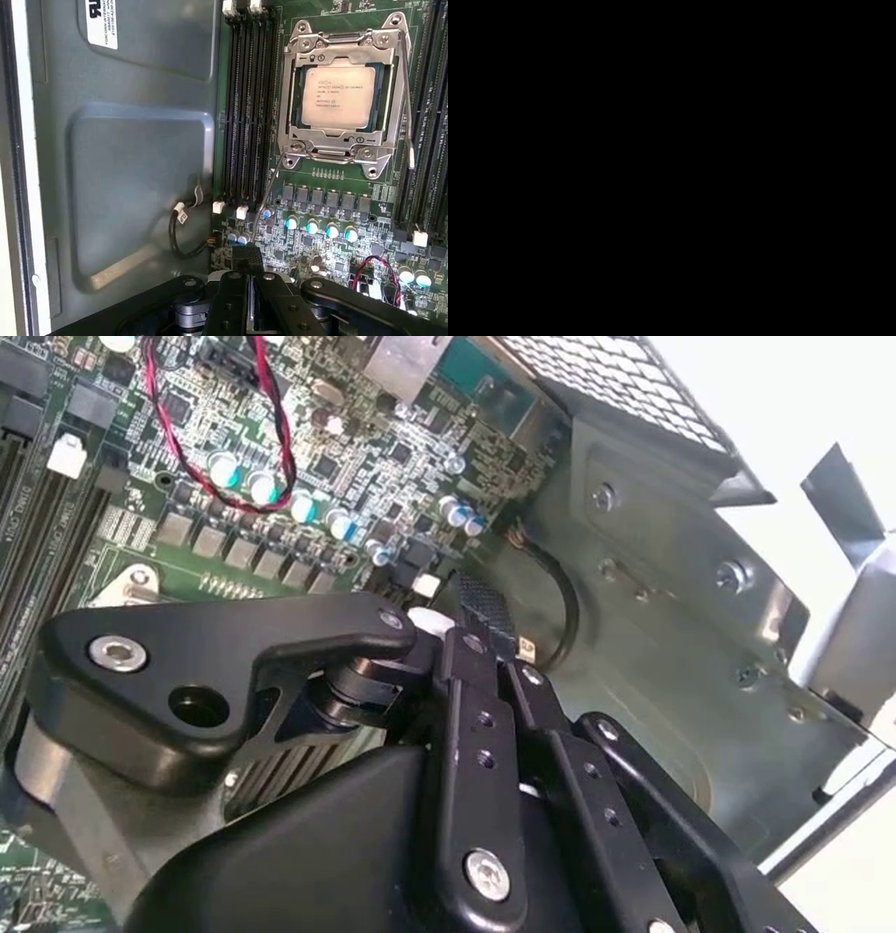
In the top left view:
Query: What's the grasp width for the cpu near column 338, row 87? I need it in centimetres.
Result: around 4.2 cm
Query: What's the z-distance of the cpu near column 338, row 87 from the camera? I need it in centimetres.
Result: around 17.7 cm
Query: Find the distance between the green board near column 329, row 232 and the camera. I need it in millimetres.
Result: around 193 mm
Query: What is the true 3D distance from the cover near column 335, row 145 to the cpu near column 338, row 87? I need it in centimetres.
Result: around 3.8 cm
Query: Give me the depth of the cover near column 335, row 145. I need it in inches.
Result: around 7.3 in
